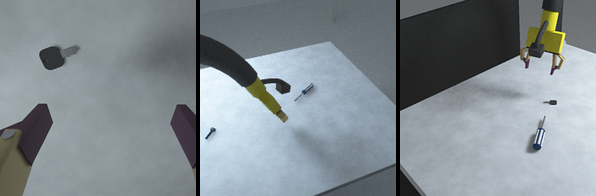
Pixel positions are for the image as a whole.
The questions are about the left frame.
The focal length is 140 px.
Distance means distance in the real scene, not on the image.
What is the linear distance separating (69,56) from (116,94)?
0.067 m

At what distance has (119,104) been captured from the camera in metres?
0.165

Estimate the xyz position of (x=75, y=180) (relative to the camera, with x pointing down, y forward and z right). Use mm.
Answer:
(121, 204, -32)

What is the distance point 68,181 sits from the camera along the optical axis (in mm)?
204

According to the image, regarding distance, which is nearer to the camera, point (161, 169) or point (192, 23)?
point (192, 23)

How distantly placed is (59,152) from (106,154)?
2.52 inches

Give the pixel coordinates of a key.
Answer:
(55, 56)

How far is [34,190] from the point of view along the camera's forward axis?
210 mm

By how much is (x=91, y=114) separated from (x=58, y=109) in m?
0.040

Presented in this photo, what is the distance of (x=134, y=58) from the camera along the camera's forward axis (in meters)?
0.148

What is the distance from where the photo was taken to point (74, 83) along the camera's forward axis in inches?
6.20

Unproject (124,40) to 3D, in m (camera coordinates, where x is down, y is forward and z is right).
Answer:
(-0.061, 0.142, 0.028)

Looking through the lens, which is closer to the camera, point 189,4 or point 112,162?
point 189,4

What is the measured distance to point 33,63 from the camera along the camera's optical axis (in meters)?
0.151

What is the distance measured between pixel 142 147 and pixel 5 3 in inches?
8.72

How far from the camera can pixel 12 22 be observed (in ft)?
0.455

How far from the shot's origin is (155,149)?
0.187 metres
